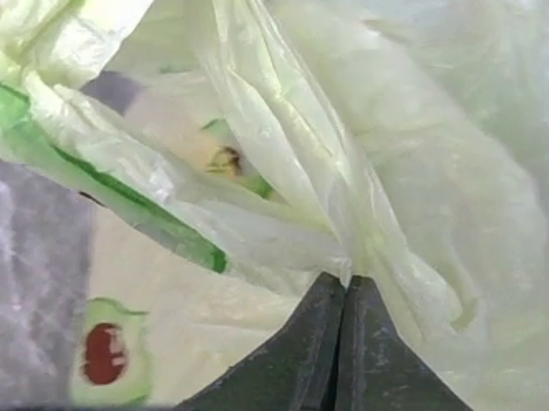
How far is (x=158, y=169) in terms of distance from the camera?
13.6 centimetres

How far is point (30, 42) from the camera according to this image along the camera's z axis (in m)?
0.133

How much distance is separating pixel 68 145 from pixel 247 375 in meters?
0.061

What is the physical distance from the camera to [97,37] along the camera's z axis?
13.5cm

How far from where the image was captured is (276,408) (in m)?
0.080

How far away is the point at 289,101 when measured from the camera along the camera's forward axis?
15.4 cm

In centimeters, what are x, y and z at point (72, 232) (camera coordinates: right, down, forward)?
(-9.6, 1.3, 36.4)

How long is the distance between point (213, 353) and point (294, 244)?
150mm

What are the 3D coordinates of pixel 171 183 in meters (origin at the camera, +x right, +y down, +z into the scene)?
(-0.019, -0.004, 0.137)

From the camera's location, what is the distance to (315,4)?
9.59 inches

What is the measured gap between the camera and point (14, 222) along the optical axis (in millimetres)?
371

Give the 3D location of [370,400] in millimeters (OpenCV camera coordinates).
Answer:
(11, 22, 81)

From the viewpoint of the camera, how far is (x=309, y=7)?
0.243 m

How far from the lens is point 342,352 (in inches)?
3.90
